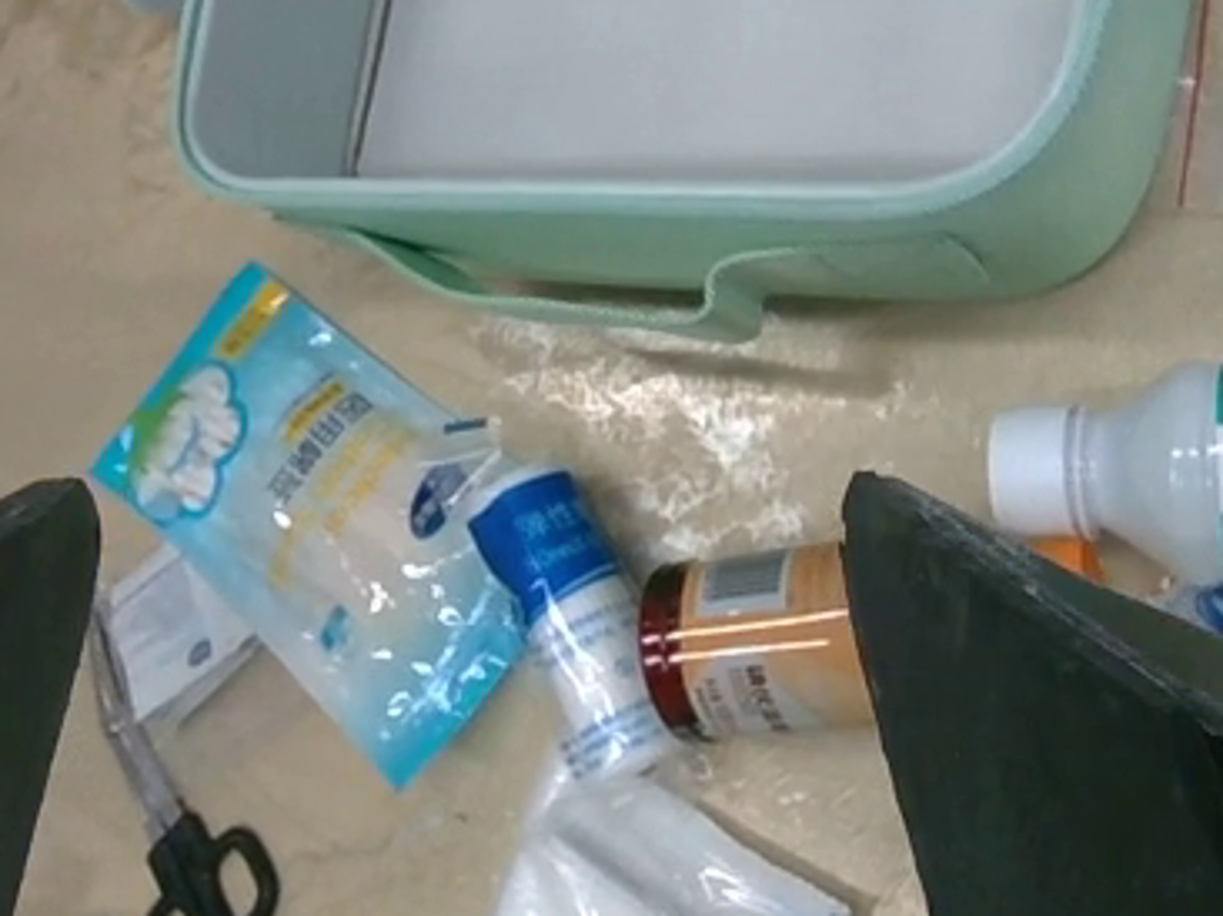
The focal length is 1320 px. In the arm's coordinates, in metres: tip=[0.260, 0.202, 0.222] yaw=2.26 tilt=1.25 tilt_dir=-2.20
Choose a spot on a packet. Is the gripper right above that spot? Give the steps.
Packet: at (282, 456)
Spot straight below the gripper: (994, 624)
Offset right in the image ~ -0.205 m
Offset up in the image ~ 0.061 m
Image right, in the arm's axes = (cos(yaw), sin(yaw)) = (cos(2.26), sin(2.26)) = (-0.636, 0.772)
Image up, in the arm's axes = (-sin(yaw), cos(yaw)) = (-0.772, -0.636)
Move = offset right * image right + offset up * image up = -0.205 * (-0.636, 0.772) + 0.061 * (-0.772, -0.636) = (0.083, -0.197) m
Goal = tip + move = (0.260, 0.202) + (0.083, -0.197) = (0.343, 0.005) m
Length of the move = sqrt(0.083**2 + (-0.197)**2) = 0.214 m
Lined up (within 0.02 m)? 0.214 >= 0.02, so no
